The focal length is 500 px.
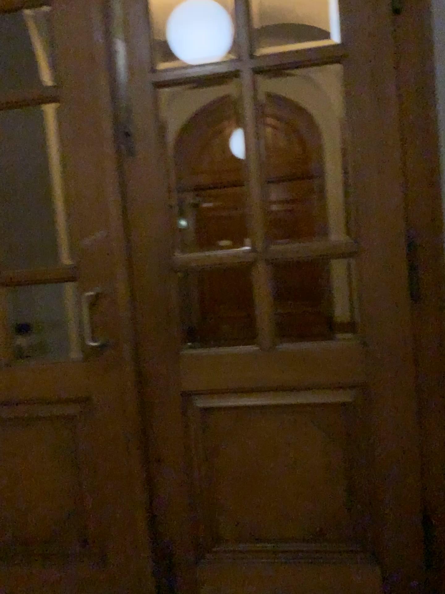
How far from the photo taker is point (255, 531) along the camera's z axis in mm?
1964

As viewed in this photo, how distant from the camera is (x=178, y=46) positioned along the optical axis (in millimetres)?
1862

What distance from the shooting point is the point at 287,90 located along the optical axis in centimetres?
186

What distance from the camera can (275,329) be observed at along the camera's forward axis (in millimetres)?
1918

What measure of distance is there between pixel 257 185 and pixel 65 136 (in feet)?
2.50

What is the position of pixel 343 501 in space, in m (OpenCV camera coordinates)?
(0.46, 0.80, 1.89)

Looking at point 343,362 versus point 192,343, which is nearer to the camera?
point 343,362

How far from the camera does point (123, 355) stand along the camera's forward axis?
199cm

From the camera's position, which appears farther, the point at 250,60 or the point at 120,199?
the point at 120,199

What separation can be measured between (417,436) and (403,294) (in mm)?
528

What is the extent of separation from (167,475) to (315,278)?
975mm

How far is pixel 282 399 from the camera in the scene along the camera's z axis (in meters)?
1.92

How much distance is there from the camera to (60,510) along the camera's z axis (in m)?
2.05

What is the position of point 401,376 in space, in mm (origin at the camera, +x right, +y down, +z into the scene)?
(660, 314, 1826)

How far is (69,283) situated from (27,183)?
47 centimetres

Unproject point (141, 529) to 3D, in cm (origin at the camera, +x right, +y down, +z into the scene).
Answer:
(-32, 95, 198)

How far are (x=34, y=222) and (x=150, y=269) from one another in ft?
1.82

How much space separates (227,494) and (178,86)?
1.61 meters

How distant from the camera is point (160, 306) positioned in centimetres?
195

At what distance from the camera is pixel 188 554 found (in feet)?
6.54

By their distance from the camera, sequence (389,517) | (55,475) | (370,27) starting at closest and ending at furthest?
(370,27)
(389,517)
(55,475)

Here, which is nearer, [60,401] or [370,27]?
[370,27]

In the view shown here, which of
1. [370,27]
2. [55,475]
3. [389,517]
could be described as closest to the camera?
[370,27]
